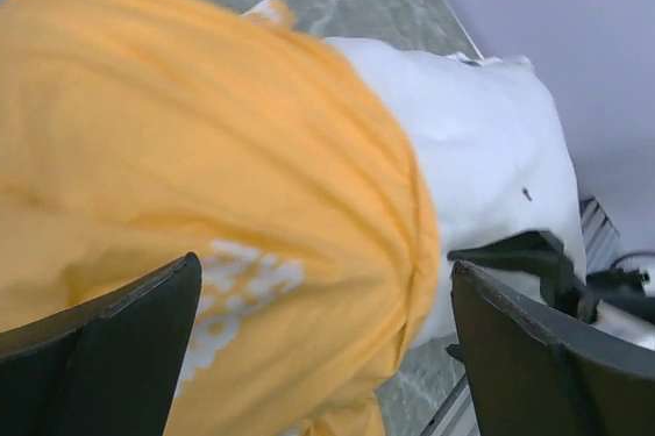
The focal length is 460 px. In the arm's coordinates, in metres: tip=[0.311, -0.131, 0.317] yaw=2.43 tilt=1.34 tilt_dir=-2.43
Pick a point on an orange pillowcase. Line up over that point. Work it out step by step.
Orange pillowcase: pixel (205, 165)
Spot straight below the gripper: (214, 327)
Offset right in the picture ≈ -0.020 m
Offset up in the picture ≈ 0.091 m
Picture right, in the arm's axes = (cos(yaw), sin(yaw)) = (cos(2.43), sin(2.43)) = (-0.757, 0.653)
Picture up, in the arm's axes = (-sin(yaw), cos(yaw)) = (-0.653, -0.757)
Move = offset right × picture right + offset up × picture up = -0.020 × (-0.757, 0.653) + 0.091 × (-0.653, -0.757) = (-0.044, -0.082) m
Goal = tip + move = (0.311, -0.131) + (-0.044, -0.082) = (0.267, -0.213) m
Distance to move = √((-0.044)² + (-0.082)²) = 0.093 m
Lined up already (within 0.02 m)? 0.093 ≥ 0.02, so no
